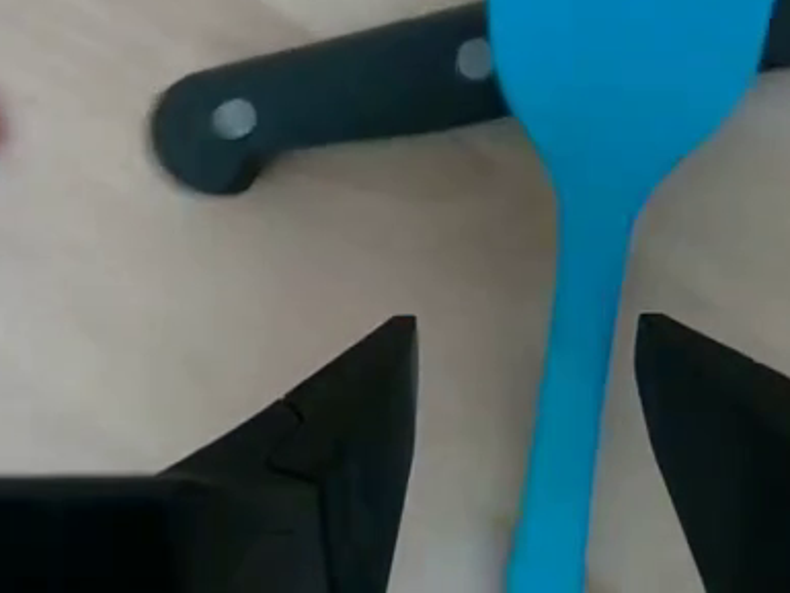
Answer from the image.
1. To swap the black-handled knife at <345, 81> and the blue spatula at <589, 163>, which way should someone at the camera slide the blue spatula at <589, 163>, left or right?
Left
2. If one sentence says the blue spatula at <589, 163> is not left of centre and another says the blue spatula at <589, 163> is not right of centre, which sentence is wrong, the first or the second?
The second
